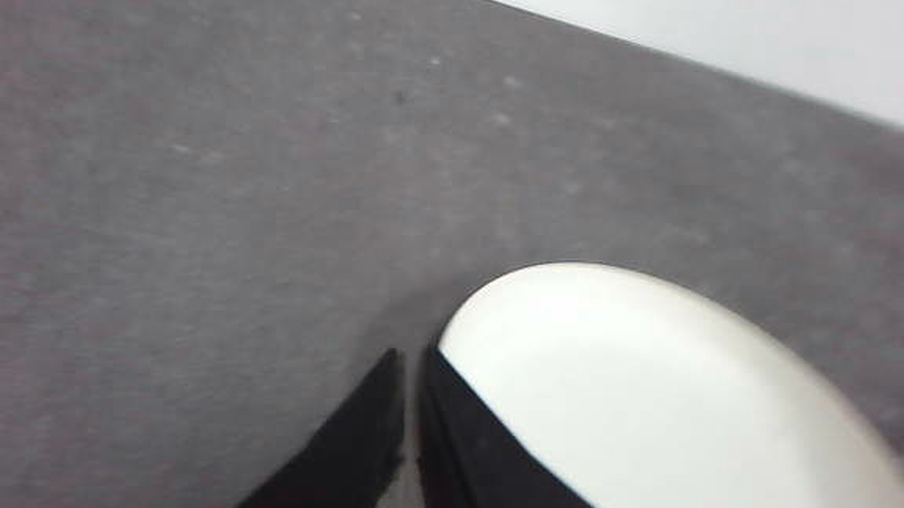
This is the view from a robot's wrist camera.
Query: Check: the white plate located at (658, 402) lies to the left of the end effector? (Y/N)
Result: N
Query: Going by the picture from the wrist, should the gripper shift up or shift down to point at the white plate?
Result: down
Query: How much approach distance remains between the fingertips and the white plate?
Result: 6.5 inches
